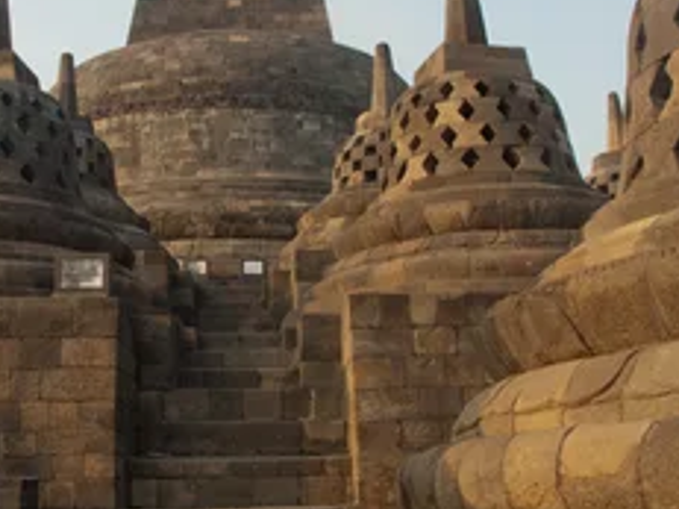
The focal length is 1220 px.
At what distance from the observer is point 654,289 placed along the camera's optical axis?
14.3 feet

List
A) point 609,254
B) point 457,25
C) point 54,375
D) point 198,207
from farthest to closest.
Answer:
point 198,207
point 457,25
point 54,375
point 609,254

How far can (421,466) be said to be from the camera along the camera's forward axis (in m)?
5.41

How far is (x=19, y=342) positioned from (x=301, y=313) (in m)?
3.17

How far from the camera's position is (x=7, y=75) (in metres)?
14.8

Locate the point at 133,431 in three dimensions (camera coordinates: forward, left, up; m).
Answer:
(11.43, 1.93, -1.65)

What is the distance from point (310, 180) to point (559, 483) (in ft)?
73.1

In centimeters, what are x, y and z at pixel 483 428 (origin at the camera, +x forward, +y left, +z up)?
(524, -60, -73)

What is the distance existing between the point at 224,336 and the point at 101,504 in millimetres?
4981

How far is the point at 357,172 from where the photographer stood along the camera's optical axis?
19.1 metres

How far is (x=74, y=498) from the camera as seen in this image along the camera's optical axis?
1040 centimetres

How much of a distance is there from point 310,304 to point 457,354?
3.29 metres

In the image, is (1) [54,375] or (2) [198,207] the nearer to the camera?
(1) [54,375]

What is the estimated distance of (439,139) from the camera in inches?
546

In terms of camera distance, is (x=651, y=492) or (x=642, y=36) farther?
(x=642, y=36)

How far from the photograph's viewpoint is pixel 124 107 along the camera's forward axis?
1098 inches

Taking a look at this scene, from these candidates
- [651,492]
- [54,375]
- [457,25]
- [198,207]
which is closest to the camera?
[651,492]

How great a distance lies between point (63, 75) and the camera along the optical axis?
2309cm

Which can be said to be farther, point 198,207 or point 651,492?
point 198,207

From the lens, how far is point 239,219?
24.3m

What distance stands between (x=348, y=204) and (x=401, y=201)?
15.6 feet

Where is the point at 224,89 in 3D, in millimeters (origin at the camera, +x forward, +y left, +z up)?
(27530, 2608, 3734)

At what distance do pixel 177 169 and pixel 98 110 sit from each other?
9.64 ft
